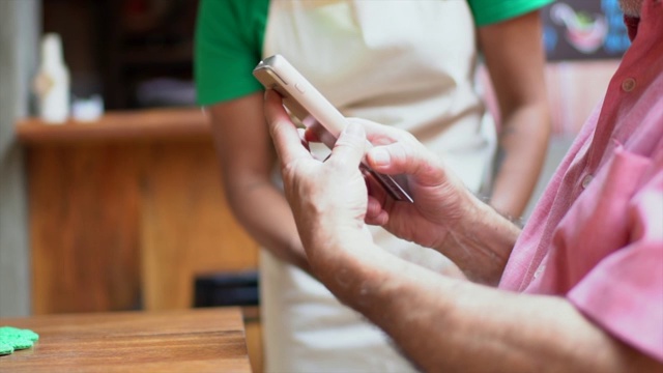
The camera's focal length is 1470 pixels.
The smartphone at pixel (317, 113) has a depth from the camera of 1.08 m.
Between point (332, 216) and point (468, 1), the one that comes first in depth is point (332, 216).
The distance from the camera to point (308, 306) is 1.41 m.
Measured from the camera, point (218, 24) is 1.41 m away.
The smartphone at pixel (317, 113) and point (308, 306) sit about 0.37 m from each other.
